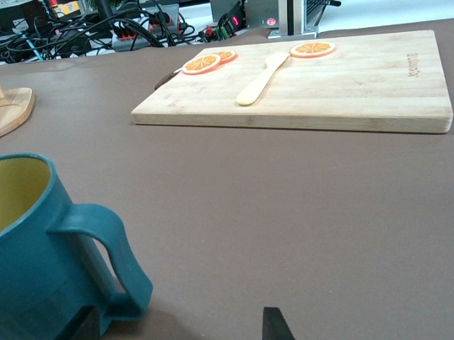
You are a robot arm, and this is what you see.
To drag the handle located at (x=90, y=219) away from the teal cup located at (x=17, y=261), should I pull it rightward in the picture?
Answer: yes
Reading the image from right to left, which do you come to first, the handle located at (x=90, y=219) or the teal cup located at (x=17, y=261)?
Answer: the handle
